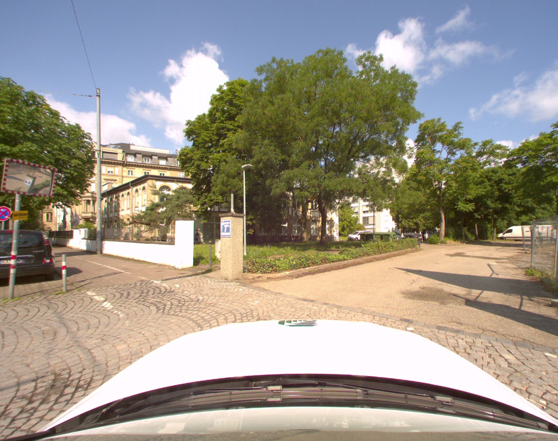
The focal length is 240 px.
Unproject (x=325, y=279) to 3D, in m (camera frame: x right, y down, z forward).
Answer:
(1.39, 1.74, 6.87)

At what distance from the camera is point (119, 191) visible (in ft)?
118

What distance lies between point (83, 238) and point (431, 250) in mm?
30182

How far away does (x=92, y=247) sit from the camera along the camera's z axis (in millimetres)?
19690

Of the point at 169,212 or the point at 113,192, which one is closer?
the point at 169,212

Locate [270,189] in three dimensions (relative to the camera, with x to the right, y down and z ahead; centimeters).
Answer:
(-46, -180, 1409)

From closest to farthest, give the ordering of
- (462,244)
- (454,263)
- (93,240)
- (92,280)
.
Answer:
(92,280) → (454,263) → (93,240) → (462,244)

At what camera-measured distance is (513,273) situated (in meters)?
8.13

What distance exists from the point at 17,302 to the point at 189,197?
17.9 meters

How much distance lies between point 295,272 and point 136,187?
30.8 metres

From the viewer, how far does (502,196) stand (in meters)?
34.7

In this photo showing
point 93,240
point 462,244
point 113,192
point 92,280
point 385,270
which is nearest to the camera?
point 92,280

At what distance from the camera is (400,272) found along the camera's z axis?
8194 millimetres

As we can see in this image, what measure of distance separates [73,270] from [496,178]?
44147 millimetres

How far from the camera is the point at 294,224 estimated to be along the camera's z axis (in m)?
34.3

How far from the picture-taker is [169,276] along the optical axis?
7.67 meters

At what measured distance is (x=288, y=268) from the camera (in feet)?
25.9

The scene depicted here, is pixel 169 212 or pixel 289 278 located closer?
pixel 289 278

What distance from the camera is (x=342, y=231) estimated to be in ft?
169

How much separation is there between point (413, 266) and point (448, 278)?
2646 millimetres

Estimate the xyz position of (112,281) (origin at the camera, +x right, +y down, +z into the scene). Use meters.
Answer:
(-4.82, 1.76, 7.17)

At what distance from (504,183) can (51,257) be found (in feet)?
142

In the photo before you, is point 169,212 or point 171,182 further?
point 171,182
